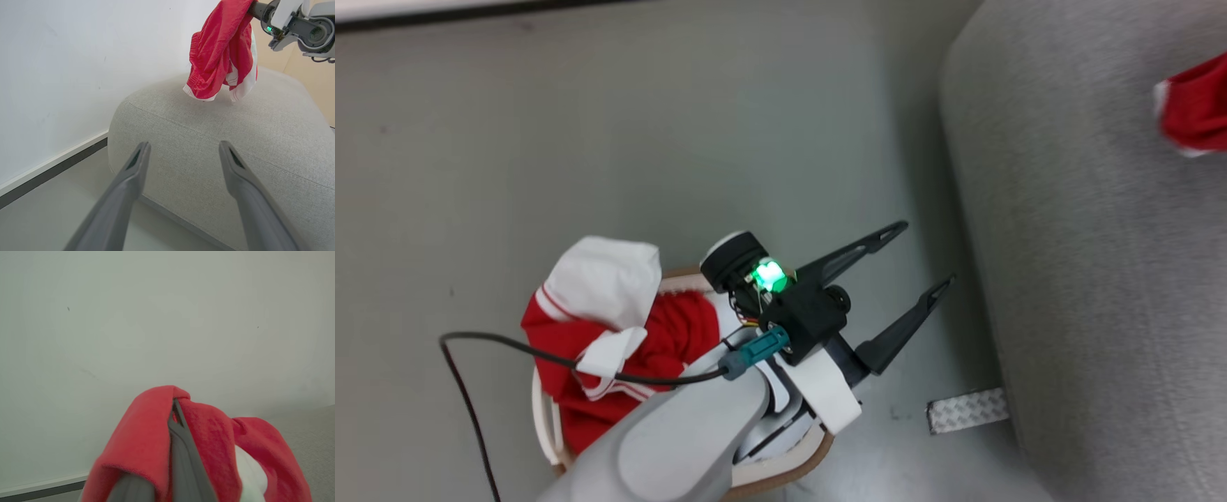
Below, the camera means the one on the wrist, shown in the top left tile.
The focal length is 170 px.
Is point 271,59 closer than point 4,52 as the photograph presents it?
No

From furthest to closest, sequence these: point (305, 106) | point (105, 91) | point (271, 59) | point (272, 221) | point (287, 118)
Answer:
1. point (271, 59)
2. point (105, 91)
3. point (305, 106)
4. point (287, 118)
5. point (272, 221)

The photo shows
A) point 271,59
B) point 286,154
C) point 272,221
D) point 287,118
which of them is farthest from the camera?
point 271,59

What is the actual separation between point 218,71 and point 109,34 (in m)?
0.434

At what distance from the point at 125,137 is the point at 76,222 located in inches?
11.34

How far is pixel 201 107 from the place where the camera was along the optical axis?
0.374 meters

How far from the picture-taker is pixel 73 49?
49.4 centimetres

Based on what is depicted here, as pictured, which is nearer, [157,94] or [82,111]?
[157,94]

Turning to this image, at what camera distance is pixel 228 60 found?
1.019 ft

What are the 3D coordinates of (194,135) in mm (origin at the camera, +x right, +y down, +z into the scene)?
(55, 19, 332)

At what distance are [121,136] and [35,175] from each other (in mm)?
330

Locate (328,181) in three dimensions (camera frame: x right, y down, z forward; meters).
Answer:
(0.273, 0.094, 0.253)

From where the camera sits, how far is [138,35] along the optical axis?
2.245 feet

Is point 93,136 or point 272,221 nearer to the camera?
point 272,221

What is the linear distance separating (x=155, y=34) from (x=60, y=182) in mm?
684

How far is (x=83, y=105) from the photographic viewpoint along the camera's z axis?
592mm

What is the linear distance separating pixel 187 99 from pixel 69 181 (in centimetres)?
48.2

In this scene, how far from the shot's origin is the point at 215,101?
1.307 feet

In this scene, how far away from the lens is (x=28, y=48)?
0.403 meters

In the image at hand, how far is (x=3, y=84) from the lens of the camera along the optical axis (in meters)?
0.388

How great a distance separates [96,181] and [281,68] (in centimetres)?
139.7

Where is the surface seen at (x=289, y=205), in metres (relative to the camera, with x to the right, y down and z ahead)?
(0.205, 0.134, 0.257)

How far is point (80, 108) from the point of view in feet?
1.929
